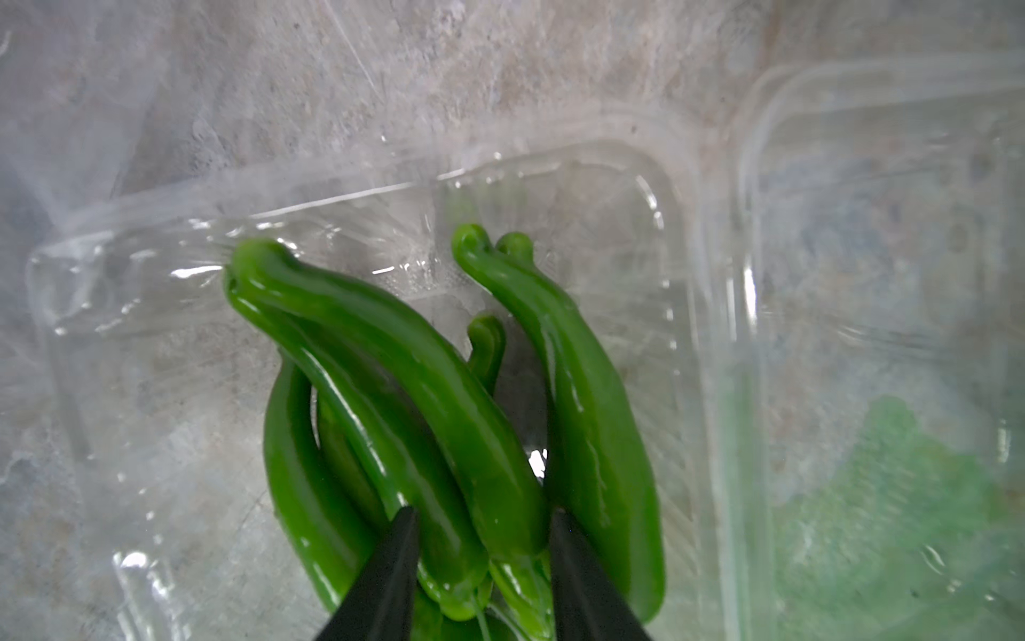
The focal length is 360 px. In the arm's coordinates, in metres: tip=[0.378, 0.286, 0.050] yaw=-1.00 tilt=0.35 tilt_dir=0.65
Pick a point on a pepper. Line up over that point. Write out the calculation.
Pepper: at (599, 479)
Spot straight below the gripper: (495, 525)
Gap right in the image ≈ 0.024 m
Gap up in the image ≈ 0.019 m
Image right, in the arm's axes = (cos(yaw), sin(yaw)) = (cos(-1.00), sin(-1.00)) = (0.540, -0.841)
Image up, in the arm's axes = (-sin(yaw), cos(yaw)) = (0.841, 0.540)
Move = gap right × image right + gap up × image up = 0.024 × (0.540, -0.841) + 0.019 × (0.841, 0.540) = (0.029, -0.010) m
Goal = tip + move = (0.378, 0.286) + (0.029, -0.010) = (0.407, 0.276) m
Length of the move = √(0.029² + (-0.010)²) = 0.031 m
Lined up before the move (within 0.02 m)? 0.031 ≥ 0.02, so no
